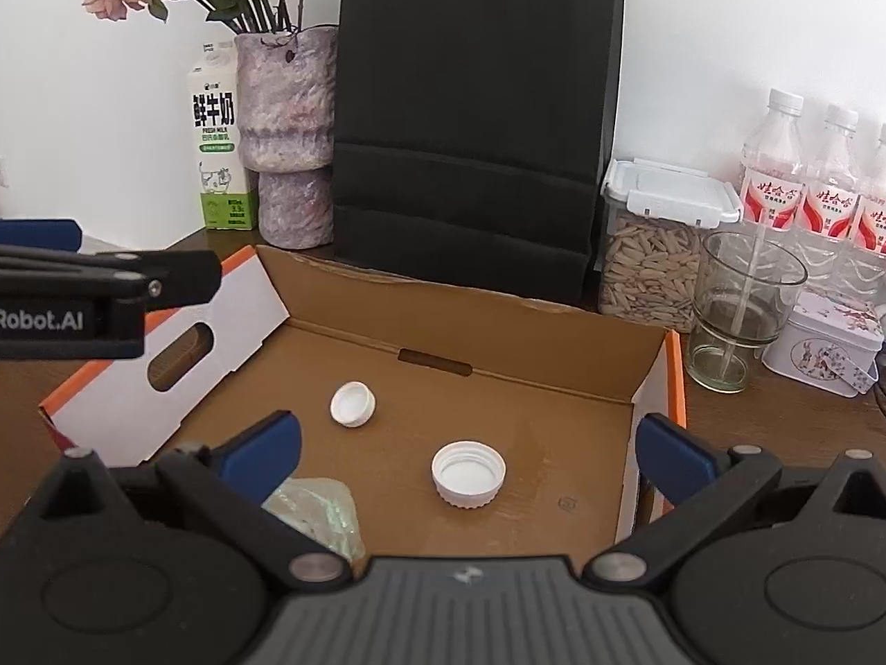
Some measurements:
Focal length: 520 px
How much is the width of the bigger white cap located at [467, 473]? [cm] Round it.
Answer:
4 centimeters
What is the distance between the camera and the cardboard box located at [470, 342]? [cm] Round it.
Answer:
37 centimeters
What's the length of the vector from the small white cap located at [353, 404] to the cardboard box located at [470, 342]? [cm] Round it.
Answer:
9 centimeters
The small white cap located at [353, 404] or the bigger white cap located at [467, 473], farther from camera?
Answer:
The small white cap
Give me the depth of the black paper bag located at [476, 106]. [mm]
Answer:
407 millimeters
